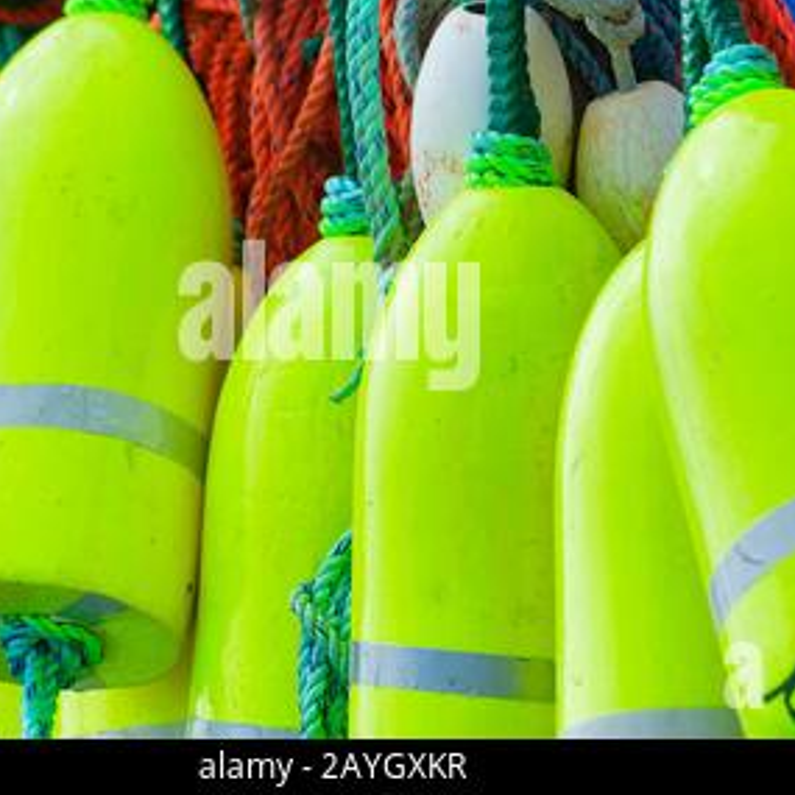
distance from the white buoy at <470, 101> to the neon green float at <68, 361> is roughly 22 cm
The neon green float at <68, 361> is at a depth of 188 cm.
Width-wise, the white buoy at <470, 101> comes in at 9 cm.
